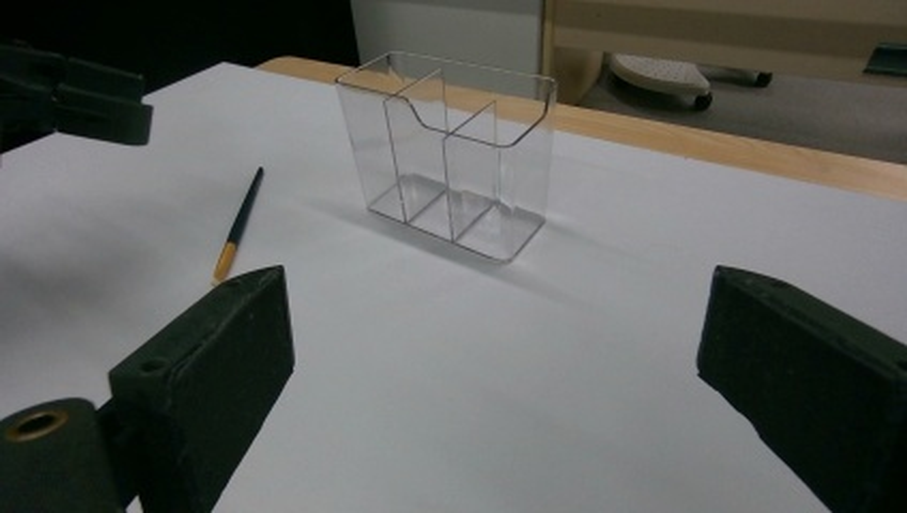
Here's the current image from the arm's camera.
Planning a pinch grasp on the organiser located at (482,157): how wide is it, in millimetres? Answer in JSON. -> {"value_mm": 134}
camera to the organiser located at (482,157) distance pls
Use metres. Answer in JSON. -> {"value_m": 0.257}
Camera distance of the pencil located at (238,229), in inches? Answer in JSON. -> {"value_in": 13.5}
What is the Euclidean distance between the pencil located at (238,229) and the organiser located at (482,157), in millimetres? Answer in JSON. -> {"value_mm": 198}
